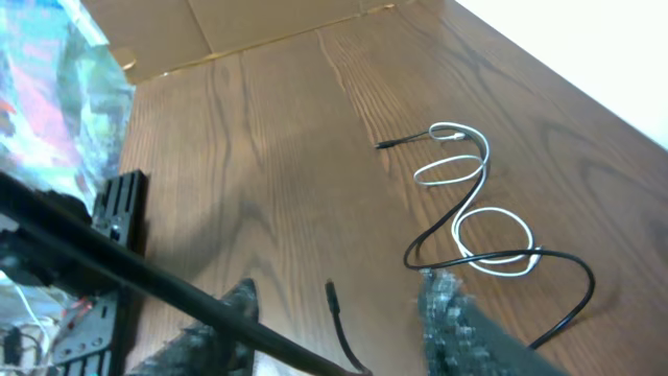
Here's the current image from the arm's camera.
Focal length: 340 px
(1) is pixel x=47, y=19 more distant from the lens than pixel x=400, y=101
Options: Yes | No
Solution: Yes
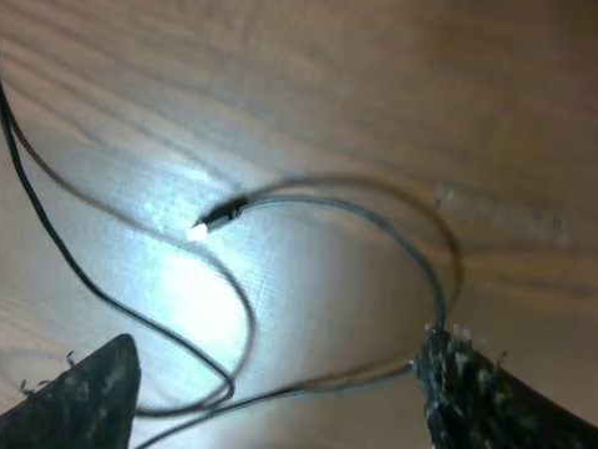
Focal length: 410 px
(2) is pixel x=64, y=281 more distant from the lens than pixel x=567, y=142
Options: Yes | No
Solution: Yes
